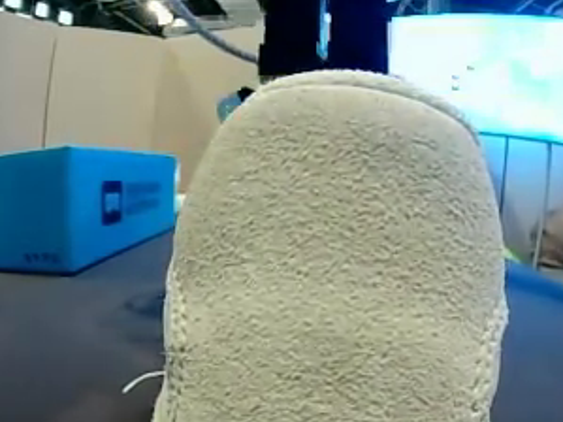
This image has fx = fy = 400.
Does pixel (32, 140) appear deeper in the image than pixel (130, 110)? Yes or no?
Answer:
no
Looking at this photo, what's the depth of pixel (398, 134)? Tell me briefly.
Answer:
Roughly 0.07m.
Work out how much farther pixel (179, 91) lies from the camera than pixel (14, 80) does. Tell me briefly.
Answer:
0.77m.
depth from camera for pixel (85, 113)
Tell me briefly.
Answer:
Close to 2.36m.
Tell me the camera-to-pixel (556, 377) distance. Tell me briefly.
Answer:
Its depth is about 0.20m.
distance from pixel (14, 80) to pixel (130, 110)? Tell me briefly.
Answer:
~0.88m
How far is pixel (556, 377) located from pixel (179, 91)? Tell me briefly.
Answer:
Approximately 2.78m.
